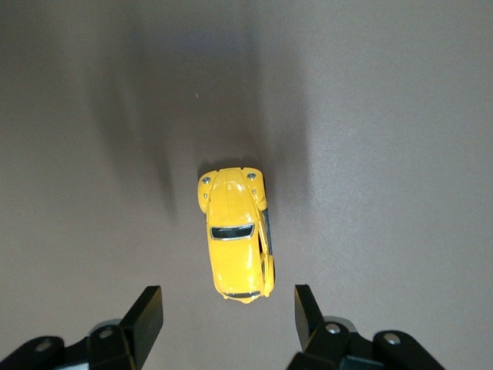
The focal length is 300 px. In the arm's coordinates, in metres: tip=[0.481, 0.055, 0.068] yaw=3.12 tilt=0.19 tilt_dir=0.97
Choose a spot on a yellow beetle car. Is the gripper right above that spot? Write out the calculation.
Yellow beetle car: pixel (232, 193)
Where the gripper would land: (236, 263)
Offset right in the picture: about -0.003 m
Offset up in the picture: about 0.045 m
Picture right, in the arm's axes = (cos(yaw), sin(yaw)) = (cos(3.12), sin(3.12)) = (-1.000, 0.022)
Picture up, in the arm's axes = (-sin(yaw), cos(yaw)) = (-0.022, -1.000)
Move = offset right * picture right + offset up * picture up = -0.003 * (-1.000, 0.022) + 0.045 * (-0.022, -1.000) = (0.002, -0.045) m
Goal = tip + move = (0.481, 0.055) + (0.002, -0.045) = (0.483, 0.010) m
Length of the move = sqrt(0.002^2 + (-0.045)^2) = 0.045 m
Lined up (within 0.02 m)? 0.045 >= 0.02, so no
